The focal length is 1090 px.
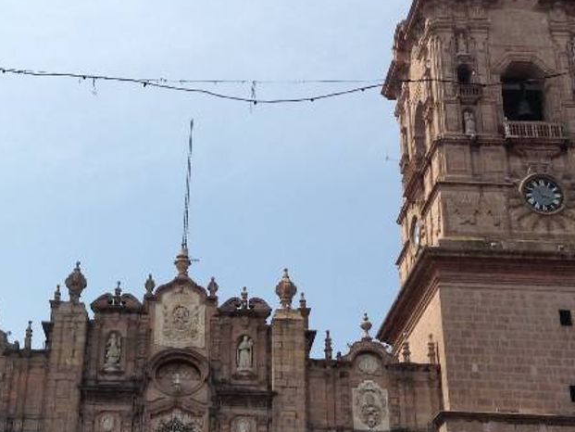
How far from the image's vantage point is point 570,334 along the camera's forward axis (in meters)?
26.1

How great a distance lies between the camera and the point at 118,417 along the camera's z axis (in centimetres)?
2514

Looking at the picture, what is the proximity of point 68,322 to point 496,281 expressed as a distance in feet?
33.7

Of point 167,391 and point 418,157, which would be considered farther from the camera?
point 418,157

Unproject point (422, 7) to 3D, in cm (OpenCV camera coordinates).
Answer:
(380, -588, 3114)

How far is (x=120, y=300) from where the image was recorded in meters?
26.6

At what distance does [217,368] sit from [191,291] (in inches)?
82.6

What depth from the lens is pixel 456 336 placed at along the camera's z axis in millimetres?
25832

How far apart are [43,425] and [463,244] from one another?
35.6 feet

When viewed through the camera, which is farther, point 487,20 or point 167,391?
point 487,20

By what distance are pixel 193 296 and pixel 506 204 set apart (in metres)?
8.16

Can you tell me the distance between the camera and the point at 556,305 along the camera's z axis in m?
26.4

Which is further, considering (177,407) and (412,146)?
(412,146)

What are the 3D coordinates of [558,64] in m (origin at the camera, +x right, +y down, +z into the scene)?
(7.35, -4.13, 30.31)

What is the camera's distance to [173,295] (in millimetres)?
26875

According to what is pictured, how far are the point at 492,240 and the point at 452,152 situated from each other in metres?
2.63

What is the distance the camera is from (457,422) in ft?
81.4

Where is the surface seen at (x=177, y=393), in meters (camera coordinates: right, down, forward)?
(-2.58, 4.15, 25.58)

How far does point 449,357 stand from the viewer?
25531 millimetres

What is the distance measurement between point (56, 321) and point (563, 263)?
12.2 metres

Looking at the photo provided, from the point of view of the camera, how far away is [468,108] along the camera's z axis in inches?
1153
